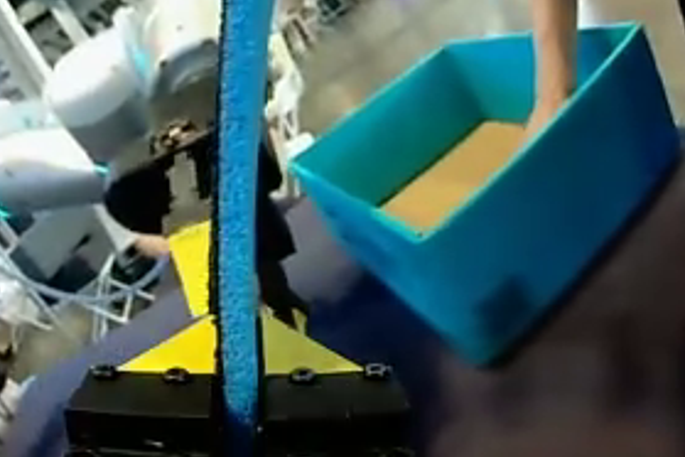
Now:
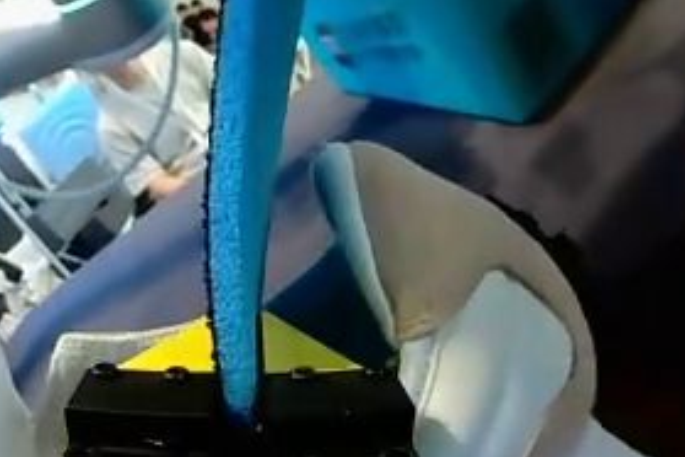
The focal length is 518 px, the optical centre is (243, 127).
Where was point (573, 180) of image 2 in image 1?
[508, 425]
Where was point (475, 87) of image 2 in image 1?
[449, 326]
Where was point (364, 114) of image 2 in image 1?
[358, 280]
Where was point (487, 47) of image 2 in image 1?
[466, 315]
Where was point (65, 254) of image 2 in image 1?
[44, 286]
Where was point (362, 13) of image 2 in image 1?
[371, 232]
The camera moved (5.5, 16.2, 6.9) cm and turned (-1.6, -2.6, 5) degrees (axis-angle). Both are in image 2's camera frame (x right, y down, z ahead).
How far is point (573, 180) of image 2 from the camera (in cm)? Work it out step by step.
Match in image 1: (508, 425)
Lens distortion: too large to triangulate
Estimated depth: about 21.1 cm
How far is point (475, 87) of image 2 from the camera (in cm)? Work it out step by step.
Match in image 1: (449, 326)
Lens distortion: too large to triangulate
Estimated depth: about 30.7 cm
